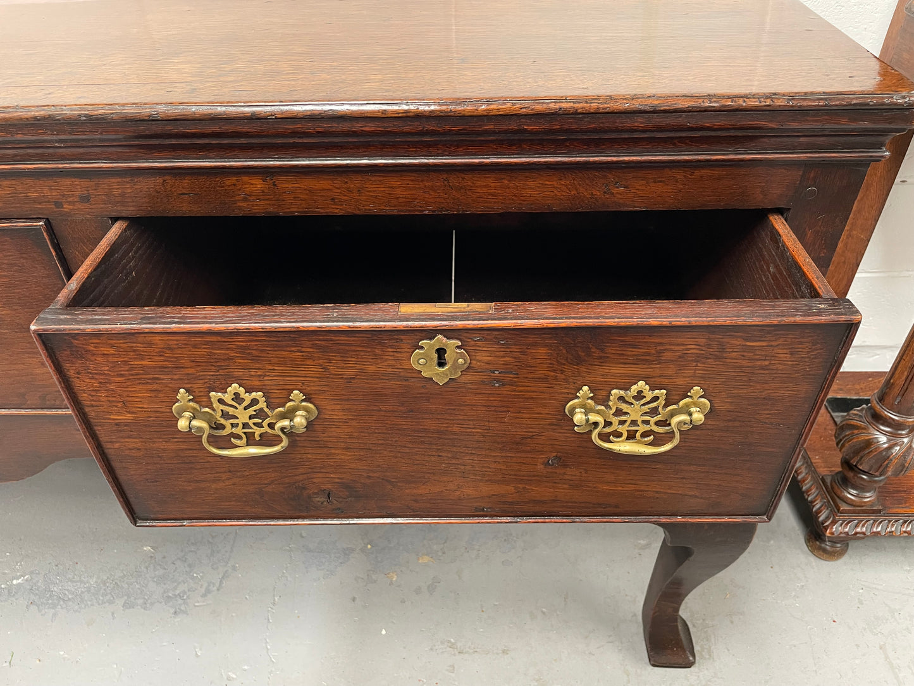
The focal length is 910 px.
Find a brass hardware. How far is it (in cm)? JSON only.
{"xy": [243, 420], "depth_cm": 63.0}
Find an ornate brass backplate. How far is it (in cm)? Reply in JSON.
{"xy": [636, 418], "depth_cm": 62.9}
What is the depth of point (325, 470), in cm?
67.2
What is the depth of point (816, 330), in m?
0.572
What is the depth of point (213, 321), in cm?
58.0
